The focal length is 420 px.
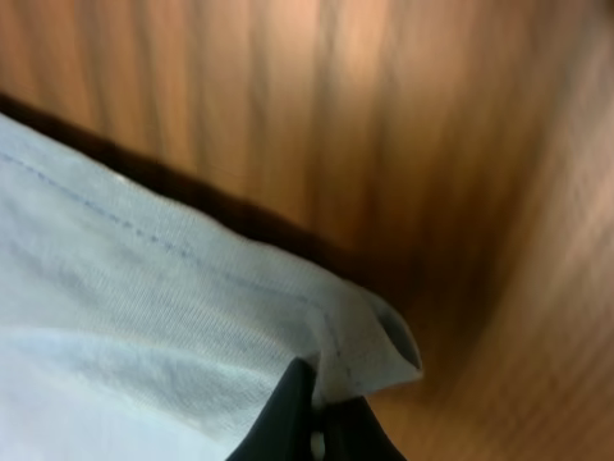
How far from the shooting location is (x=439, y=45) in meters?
0.055

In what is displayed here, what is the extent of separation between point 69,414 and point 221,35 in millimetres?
140

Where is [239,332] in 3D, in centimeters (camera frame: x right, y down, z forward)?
(-1.5, 2.2, 9.2)

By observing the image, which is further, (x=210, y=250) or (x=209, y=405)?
(x=209, y=405)

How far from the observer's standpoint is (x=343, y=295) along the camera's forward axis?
0.081m

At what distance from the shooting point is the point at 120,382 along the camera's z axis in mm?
117

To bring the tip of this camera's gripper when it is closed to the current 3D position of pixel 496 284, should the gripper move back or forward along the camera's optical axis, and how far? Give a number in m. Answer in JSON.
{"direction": "back", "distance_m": 0.023}

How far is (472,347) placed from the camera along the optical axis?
8.2 centimetres

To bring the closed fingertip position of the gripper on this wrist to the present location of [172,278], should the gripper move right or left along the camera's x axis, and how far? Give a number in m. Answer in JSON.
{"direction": "left", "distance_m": 0.031}

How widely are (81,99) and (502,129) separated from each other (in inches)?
2.84

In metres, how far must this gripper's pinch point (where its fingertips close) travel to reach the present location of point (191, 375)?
0.033

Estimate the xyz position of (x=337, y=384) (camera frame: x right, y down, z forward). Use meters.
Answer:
(0.006, 0.029, 0.077)

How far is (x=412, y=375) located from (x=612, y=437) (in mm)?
43

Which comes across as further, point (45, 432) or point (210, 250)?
point (45, 432)

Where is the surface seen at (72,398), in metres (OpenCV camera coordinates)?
(-0.075, 0.054, 0.134)

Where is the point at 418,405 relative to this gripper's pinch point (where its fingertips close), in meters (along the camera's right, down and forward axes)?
(0.024, 0.006, 0.001)

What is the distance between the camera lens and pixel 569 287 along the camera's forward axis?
69 millimetres

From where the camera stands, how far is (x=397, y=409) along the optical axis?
99 mm

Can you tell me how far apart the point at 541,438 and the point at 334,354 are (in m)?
0.051

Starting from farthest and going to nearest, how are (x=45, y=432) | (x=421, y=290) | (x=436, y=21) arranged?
1. (x=45, y=432)
2. (x=421, y=290)
3. (x=436, y=21)

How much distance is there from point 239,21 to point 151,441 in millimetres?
132

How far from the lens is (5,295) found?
110mm

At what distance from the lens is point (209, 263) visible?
0.085 m

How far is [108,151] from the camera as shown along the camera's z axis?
8.1cm

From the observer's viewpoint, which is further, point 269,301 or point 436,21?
point 269,301

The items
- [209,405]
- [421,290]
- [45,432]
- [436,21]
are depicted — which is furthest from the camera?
[45,432]

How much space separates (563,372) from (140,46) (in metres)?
0.097
